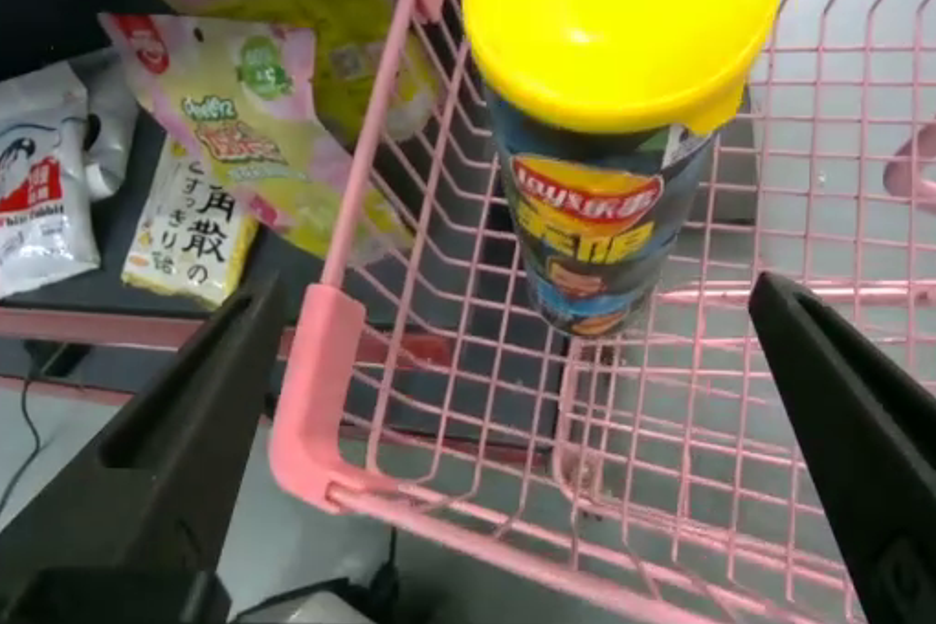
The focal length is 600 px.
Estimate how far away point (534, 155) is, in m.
0.153
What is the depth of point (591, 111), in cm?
12.4
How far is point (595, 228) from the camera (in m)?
0.182
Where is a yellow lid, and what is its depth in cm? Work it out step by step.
Location: (621, 57)
Edges: (476, 58), (753, 58)
Size in the image = 753 − 476 = 277 px
Real size ≈ 5.8 cm
Depth = focal length × real size ÷ size in the image = 600 × 5.8 ÷ 277 = 12.6 cm
